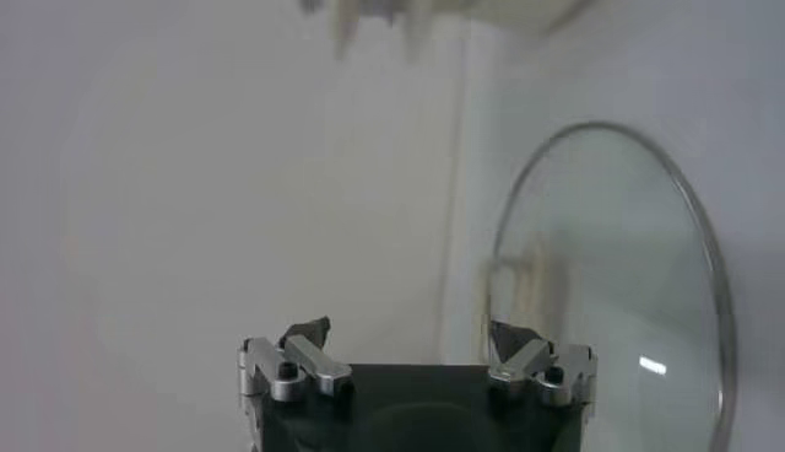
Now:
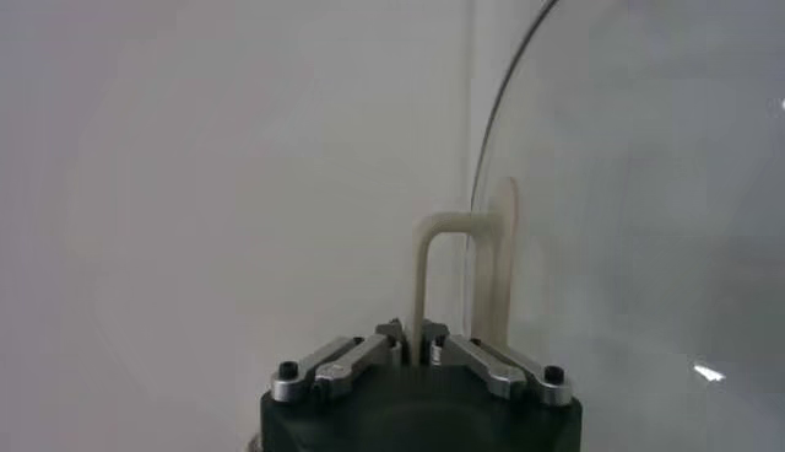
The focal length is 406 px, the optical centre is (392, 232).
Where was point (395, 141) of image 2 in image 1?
[377, 201]
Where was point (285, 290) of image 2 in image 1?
[278, 327]
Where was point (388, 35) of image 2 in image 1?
[372, 114]
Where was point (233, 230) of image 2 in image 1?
[235, 274]
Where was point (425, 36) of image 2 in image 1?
[403, 116]
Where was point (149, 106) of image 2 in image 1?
[167, 167]
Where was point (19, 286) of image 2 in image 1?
[39, 321]
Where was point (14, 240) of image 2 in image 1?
[39, 279]
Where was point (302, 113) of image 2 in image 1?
[298, 176]
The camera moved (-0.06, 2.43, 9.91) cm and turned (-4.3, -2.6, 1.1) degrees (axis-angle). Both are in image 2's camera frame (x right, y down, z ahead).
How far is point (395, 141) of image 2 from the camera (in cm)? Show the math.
Match in image 1: (377, 201)
Lens distortion: small
With the camera's turn undone = (377, 201) rotated by (4.3, 2.6, -1.1) degrees = (394, 170)
Parallax in y = 170 - 141 = 29 px
Pixels from centre = 170 - 232 = -62 px
Depth = (focal length * move down - pixels from centre * move ahead) / parallax = (406 * 2.43 - (-62) * 9.91) / 29 = (986.58 - (-614.42)) / 29 = 1601 / 29 = 55.2 cm
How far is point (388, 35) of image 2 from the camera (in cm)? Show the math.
Match in image 1: (372, 114)
Lens distortion: small
With the camera's turn undone = (372, 114) rotated by (4.3, 2.6, -1.1) degrees = (388, 81)
Parallax in y = 81 - 35 = 46 px
Pixels from centre = 81 - 232 = -151 px
Depth = (focal length * move down - pixels from centre * move ahead) / parallax = (406 * 2.43 - (-151) * 9.91) / 46 = (986.58 - (-1496.41)) / 46 = 2482.99 / 46 = 54.0 cm
